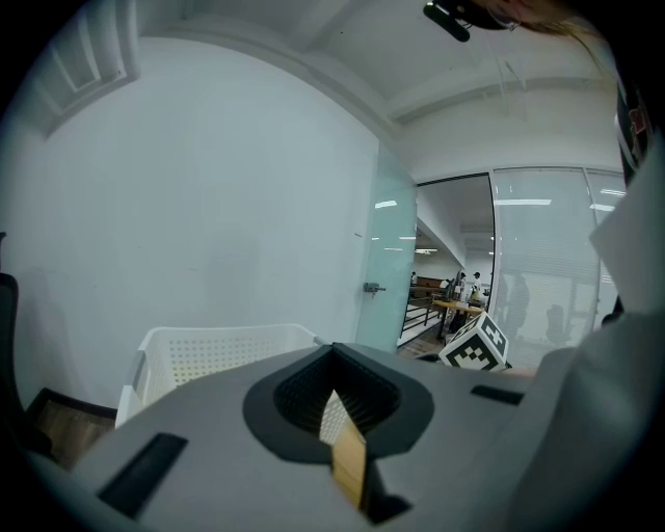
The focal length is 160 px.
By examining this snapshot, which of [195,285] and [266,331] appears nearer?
[266,331]

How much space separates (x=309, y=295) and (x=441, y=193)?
3785 millimetres

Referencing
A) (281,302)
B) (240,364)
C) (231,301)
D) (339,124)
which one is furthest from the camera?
(339,124)

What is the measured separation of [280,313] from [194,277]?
1.641 ft

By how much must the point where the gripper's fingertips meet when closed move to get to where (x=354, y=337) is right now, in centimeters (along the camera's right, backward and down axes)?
(19.4, -124.8, 59.3)

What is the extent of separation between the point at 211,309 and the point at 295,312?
1.596ft

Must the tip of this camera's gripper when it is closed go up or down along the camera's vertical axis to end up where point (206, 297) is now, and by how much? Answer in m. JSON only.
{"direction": "down", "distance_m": 0.098}

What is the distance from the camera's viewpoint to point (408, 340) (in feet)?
9.06

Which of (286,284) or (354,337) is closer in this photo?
(286,284)

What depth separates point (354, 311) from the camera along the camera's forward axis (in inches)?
51.76

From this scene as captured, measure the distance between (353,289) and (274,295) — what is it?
0.65m

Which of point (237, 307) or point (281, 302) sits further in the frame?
point (281, 302)

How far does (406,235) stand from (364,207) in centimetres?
70.4

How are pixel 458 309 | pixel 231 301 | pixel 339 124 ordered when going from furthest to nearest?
pixel 458 309
pixel 339 124
pixel 231 301

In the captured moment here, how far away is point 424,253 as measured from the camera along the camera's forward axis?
500.1 cm

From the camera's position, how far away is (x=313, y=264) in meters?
1.01

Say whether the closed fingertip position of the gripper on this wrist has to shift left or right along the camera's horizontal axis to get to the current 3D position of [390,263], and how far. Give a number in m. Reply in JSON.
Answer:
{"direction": "right", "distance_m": 0.559}

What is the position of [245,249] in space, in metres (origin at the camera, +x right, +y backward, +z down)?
(-0.447, -0.744, -0.087)

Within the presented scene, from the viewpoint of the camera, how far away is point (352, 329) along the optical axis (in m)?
1.33

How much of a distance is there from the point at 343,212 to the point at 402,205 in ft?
2.81

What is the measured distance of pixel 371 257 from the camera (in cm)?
132.0

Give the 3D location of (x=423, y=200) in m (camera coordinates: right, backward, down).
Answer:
(1.674, -2.537, -1.235)

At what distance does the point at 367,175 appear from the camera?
1.25 m

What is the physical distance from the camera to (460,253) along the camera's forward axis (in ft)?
15.80

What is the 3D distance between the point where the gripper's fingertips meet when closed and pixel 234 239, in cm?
79.8

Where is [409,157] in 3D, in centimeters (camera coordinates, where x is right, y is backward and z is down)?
(111.3, -186.1, -158.1)

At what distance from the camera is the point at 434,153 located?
1.61 metres
